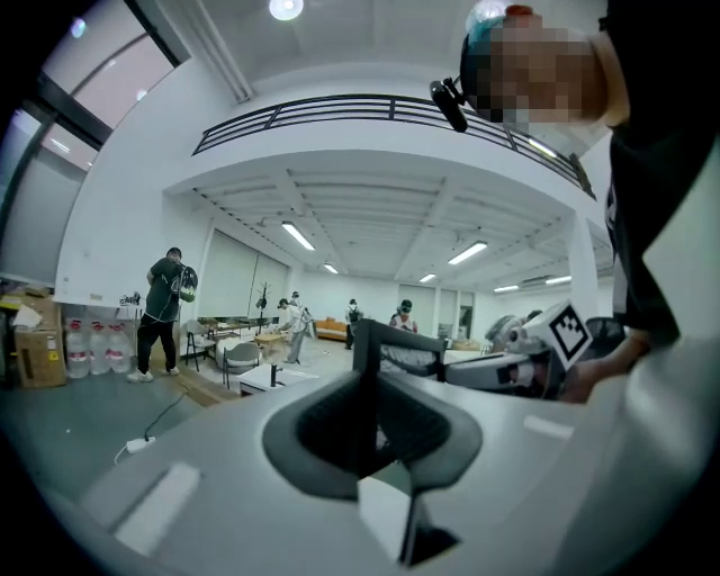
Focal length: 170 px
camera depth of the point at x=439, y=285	5.26 m
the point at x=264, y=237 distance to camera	4.10 m
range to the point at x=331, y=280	5.49 m
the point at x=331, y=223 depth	3.04 m
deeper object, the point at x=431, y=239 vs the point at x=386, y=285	The point at x=386, y=285
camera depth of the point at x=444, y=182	1.60 m
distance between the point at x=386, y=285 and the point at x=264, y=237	3.84 m
